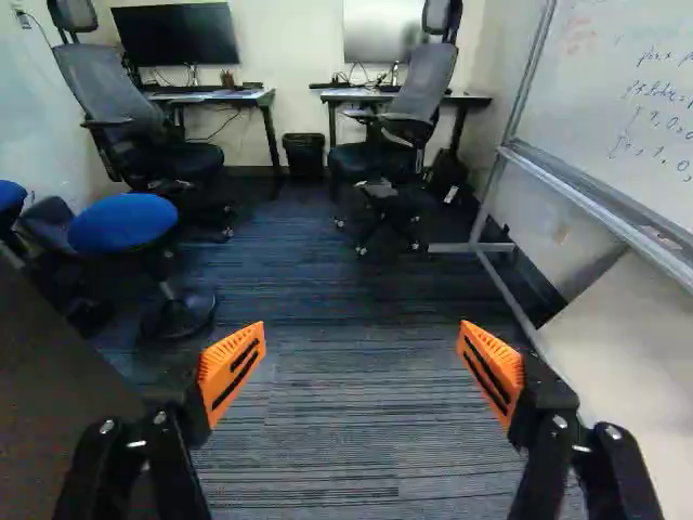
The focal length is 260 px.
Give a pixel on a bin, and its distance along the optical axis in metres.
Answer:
(304, 156), 2.293 metres

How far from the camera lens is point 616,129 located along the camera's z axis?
0.690 metres

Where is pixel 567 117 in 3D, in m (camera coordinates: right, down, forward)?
(0.718, -0.514, 0.852)

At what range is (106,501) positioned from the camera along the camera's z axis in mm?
84

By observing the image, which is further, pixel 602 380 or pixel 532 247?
pixel 532 247

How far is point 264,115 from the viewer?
2.146m

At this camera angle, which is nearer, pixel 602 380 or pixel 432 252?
pixel 602 380

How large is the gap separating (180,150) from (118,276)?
812 mm

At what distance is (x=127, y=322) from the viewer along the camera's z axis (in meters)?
1.189

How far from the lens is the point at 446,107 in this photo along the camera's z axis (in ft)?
7.293

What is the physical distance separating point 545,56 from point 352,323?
4.305ft

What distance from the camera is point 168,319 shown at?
1.132 m

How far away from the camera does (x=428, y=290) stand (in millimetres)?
1396

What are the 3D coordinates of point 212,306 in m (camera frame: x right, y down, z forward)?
(-0.665, 0.169, 1.199)

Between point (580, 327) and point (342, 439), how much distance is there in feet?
3.173

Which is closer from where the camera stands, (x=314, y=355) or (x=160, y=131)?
(x=314, y=355)

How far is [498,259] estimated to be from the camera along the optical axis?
5.220ft

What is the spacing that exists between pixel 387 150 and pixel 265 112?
128.5cm
